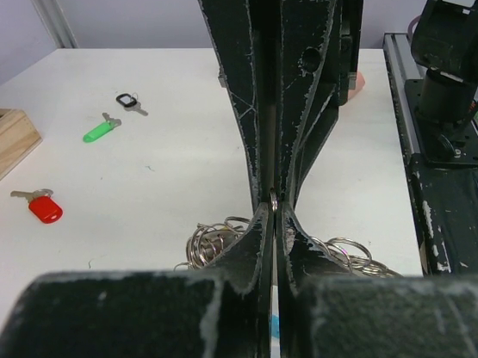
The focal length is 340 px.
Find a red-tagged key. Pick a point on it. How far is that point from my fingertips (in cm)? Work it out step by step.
Where the fingertips would meet: pixel (275, 208), depth ≈ 14.9 cm
Red-tagged key: pixel (43, 206), depth ≈ 36.9 cm
Ahead = object depth - fingertip depth = 36.9 - 14.9 = 22.0 cm
Right of the fingertips ≈ -26.1 cm
Down from the fingertips ≈ 2.7 cm
Distance = sqrt(ahead^2 + right^2 + down^2) = sqrt(22.0^2 + (-26.1)^2 + 2.7^2) = 34.2 cm
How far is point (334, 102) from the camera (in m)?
0.18
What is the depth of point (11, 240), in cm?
34.3
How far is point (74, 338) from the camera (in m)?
0.03
